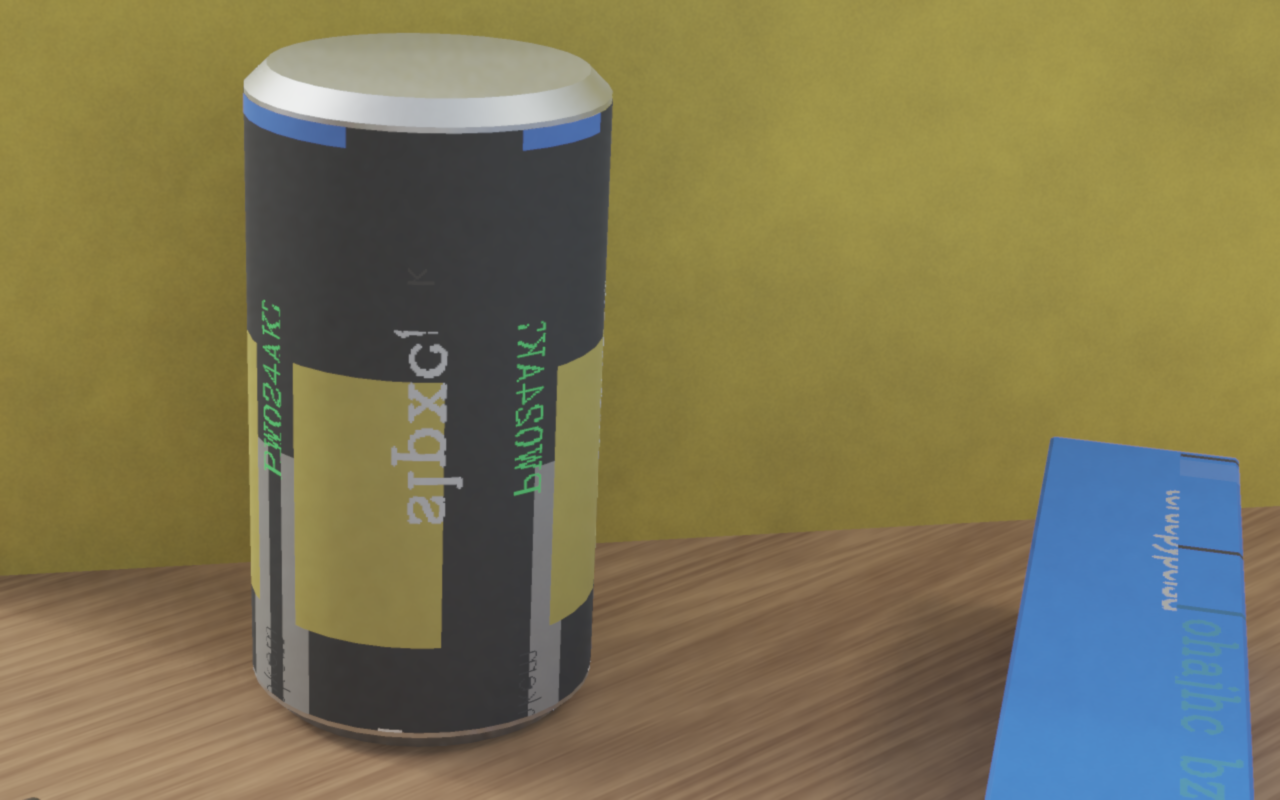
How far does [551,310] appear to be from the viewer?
15.59 inches

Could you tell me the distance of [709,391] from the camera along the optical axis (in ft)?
1.657

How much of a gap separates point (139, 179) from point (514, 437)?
113 millimetres

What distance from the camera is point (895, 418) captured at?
51.8 cm

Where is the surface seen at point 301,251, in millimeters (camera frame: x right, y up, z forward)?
(-58, 26, 388)

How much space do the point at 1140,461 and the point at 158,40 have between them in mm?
216

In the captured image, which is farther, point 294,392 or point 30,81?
point 30,81

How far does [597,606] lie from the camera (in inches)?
18.88

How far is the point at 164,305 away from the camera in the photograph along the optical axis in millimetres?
469

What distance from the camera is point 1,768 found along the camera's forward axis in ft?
1.326

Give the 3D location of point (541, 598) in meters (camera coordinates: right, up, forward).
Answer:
(-0.018, -0.036, 0.414)

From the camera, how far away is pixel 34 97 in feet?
1.473

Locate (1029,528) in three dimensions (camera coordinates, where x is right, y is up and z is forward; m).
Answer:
(0.092, -0.030, 0.530)

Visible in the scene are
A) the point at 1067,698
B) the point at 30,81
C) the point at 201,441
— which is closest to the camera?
the point at 1067,698

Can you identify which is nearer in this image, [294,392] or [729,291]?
[294,392]

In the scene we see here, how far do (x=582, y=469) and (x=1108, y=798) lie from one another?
0.126m

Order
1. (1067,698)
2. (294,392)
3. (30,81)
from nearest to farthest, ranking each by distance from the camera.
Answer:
(1067,698), (294,392), (30,81)

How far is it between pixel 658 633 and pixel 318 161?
0.451 ft

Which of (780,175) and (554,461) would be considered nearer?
(554,461)

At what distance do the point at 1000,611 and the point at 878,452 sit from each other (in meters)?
0.053

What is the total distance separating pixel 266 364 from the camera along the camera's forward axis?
403 mm

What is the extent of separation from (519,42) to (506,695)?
0.402 ft

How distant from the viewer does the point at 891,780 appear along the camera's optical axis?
0.414 metres
